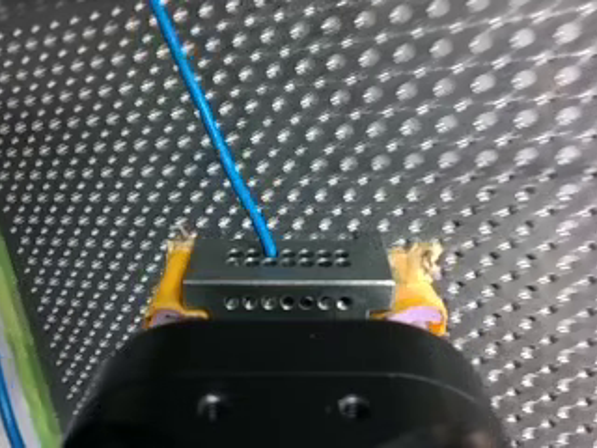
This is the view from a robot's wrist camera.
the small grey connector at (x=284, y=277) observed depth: 115 mm
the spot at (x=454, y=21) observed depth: 295 mm
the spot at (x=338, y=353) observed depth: 81 mm
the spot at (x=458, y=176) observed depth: 322 mm
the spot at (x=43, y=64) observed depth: 421 mm
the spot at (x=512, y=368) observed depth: 350 mm
